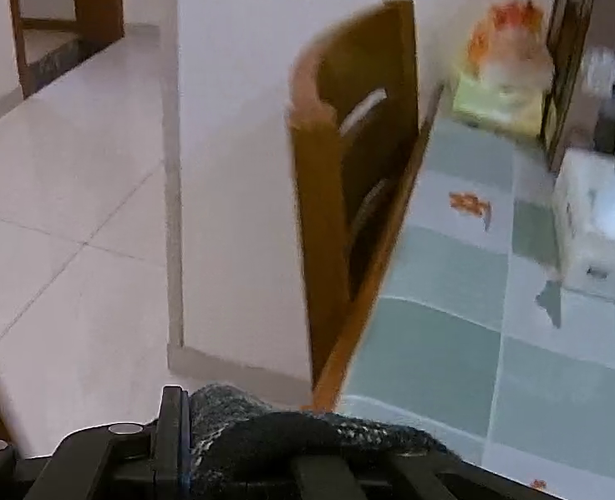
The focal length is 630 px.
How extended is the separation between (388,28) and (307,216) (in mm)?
351

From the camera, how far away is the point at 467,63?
73.4cm

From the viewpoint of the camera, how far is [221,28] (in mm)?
904

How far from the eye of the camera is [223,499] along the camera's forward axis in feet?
0.307

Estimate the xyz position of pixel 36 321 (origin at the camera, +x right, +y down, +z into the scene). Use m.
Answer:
(-0.670, 0.180, 1.449)

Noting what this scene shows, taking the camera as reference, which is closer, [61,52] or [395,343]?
[395,343]

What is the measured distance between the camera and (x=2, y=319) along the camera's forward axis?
1.434 meters

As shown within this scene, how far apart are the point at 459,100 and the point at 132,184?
4.838ft

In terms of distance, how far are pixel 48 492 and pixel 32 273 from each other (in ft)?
5.468

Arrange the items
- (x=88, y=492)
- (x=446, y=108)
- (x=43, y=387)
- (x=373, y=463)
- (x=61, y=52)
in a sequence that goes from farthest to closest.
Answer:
(x=61, y=52) → (x=43, y=387) → (x=446, y=108) → (x=373, y=463) → (x=88, y=492)

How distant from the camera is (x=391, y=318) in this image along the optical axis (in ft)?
1.448

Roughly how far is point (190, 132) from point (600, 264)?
0.728 meters

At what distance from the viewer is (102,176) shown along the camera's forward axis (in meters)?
2.007

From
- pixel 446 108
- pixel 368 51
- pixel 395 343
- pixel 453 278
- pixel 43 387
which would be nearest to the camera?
pixel 395 343

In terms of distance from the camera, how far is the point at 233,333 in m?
1.257

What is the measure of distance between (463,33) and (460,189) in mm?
324

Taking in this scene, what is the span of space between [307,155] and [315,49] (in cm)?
17.8

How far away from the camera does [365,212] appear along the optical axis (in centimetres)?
58.0

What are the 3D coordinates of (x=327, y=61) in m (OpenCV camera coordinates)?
(0.022, -0.174, 0.566)

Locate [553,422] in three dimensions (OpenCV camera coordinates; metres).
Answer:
(0.166, 0.111, 0.381)

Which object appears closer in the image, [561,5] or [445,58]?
[561,5]

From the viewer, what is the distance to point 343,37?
0.605m

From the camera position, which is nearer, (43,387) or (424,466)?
(424,466)
